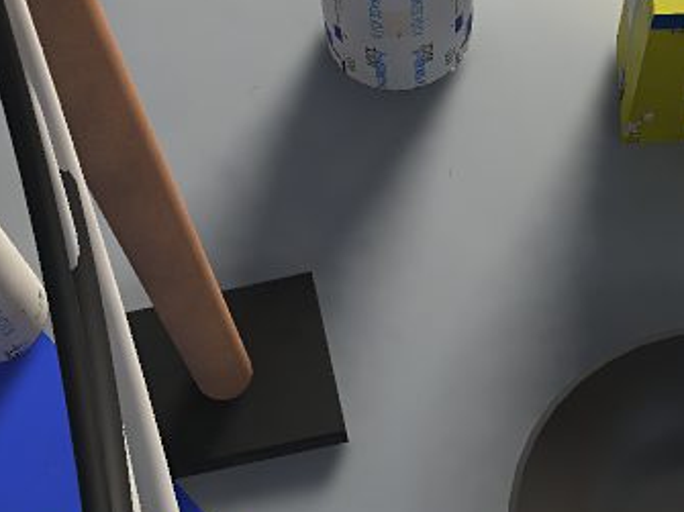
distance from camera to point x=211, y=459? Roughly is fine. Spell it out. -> Sixty centimetres
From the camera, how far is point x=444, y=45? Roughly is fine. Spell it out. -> Sixty-six centimetres
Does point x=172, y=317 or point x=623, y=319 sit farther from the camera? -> Point x=623, y=319
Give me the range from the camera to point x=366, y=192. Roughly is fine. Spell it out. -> Sixty-seven centimetres
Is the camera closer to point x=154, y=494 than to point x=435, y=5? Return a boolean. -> True
